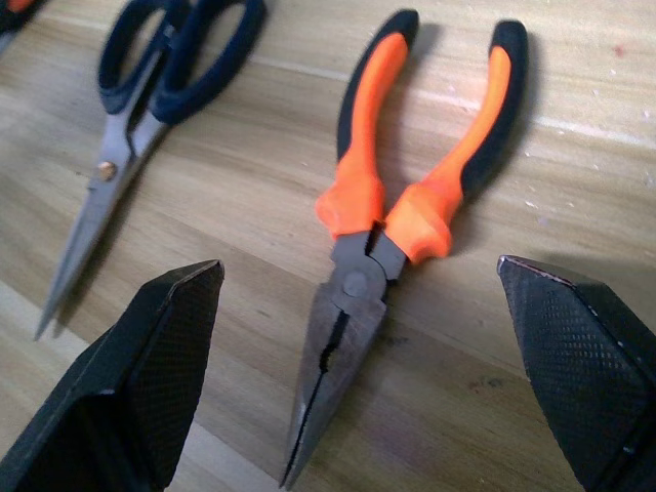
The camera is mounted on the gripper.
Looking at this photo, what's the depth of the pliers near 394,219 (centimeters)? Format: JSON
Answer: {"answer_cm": 11.8}
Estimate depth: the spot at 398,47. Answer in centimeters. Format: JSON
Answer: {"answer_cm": 14.1}
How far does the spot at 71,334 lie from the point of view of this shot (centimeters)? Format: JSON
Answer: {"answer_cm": 16.4}
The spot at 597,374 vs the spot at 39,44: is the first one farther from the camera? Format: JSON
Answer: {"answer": false}
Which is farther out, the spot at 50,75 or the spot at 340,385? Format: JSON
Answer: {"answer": "spot at 50,75"}
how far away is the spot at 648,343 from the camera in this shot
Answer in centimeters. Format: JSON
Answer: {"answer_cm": 6.2}
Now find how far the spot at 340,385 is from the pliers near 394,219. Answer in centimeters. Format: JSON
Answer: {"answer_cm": 4.9}
